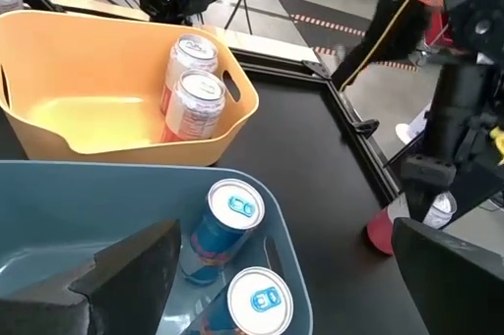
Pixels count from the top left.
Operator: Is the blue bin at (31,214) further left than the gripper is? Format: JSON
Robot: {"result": true}
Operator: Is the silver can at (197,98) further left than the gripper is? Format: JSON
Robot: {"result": true}
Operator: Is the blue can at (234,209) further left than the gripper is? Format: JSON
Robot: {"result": true}
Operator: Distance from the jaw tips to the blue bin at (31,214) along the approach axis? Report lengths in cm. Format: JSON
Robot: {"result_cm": 16}
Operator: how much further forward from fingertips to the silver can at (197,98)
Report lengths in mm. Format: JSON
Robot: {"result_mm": 283}
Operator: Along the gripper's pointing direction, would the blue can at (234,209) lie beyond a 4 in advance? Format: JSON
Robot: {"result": true}
